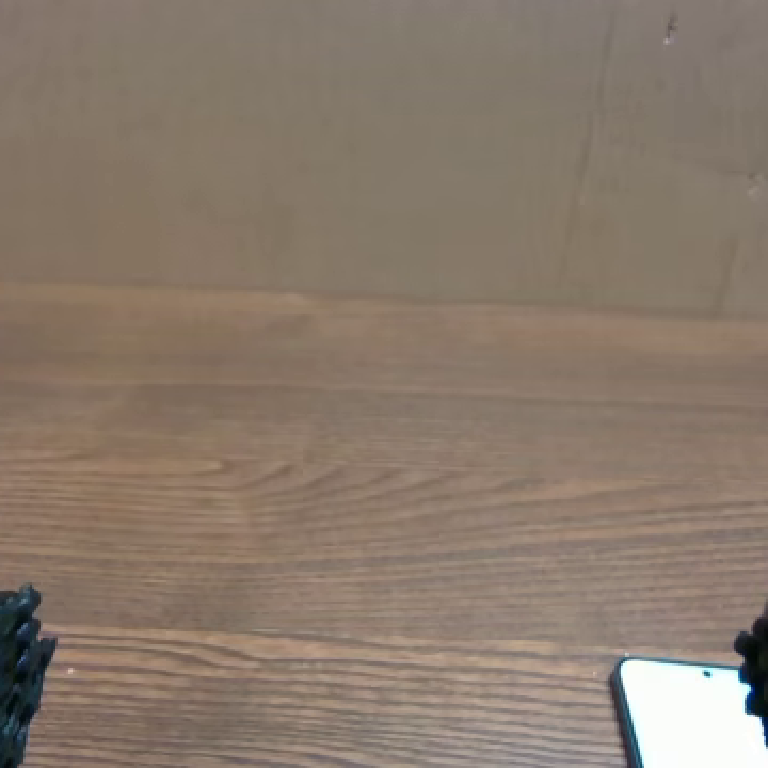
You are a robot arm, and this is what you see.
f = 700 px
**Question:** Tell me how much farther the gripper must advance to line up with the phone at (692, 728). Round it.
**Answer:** About 11 centimetres.

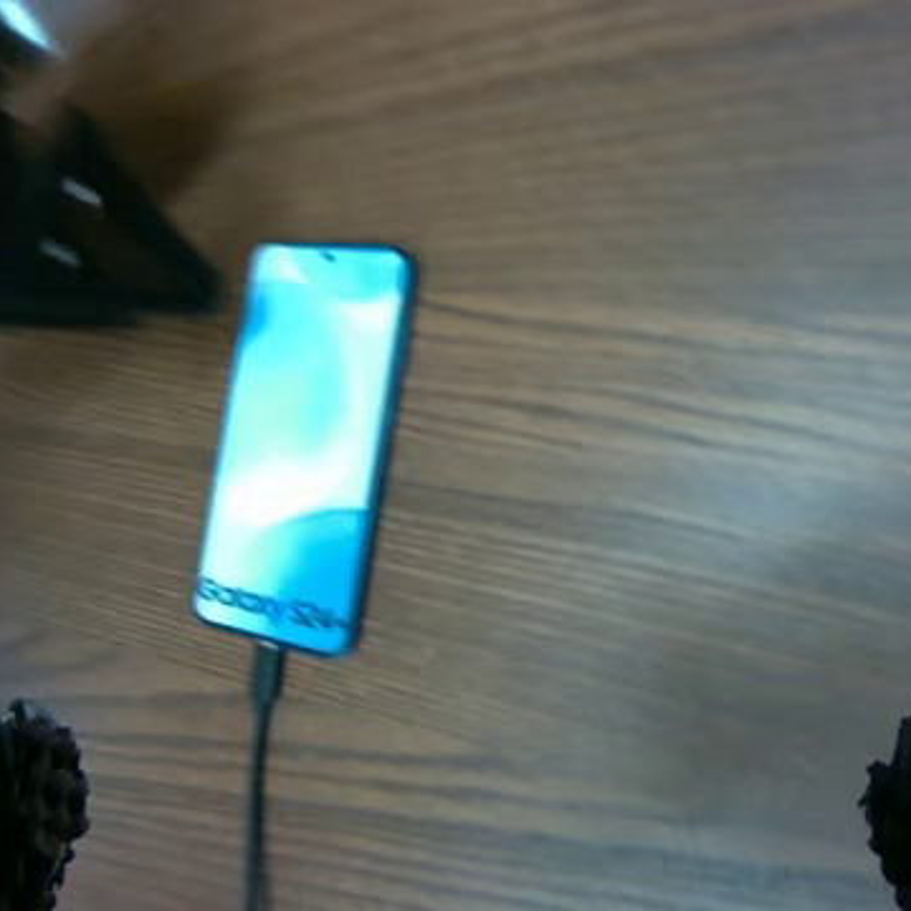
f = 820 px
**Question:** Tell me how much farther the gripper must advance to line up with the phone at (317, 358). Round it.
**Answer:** About 24 centimetres.

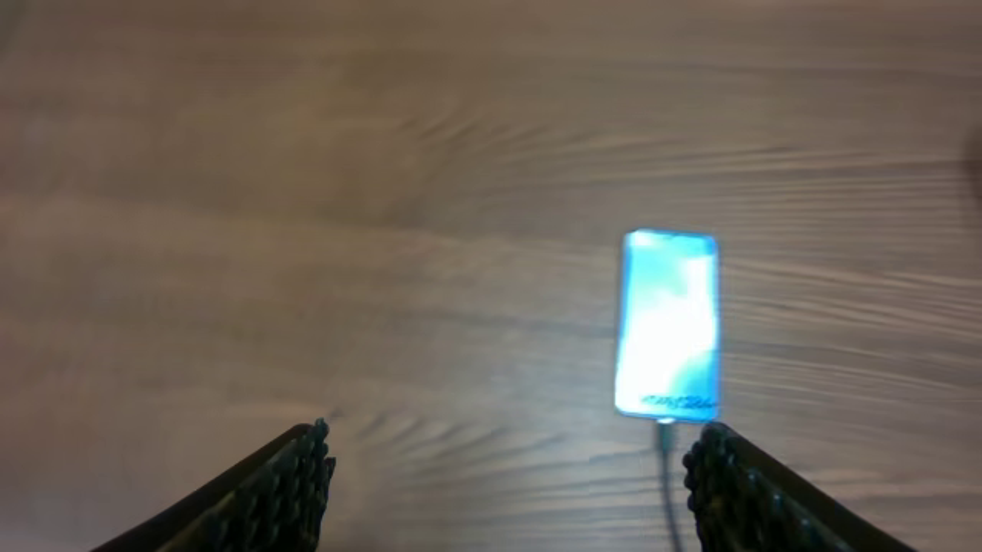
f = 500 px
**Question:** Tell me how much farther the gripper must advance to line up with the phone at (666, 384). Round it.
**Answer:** About 25 centimetres.

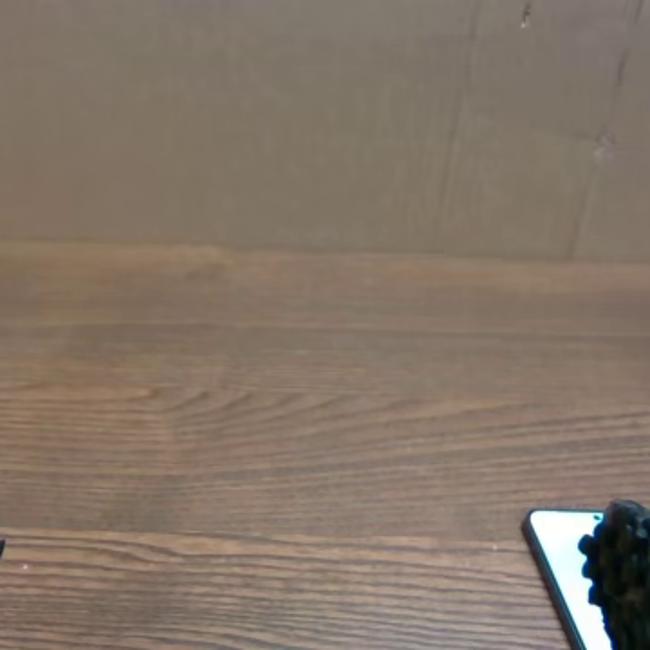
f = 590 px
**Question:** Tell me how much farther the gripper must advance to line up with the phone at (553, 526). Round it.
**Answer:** About 16 centimetres.

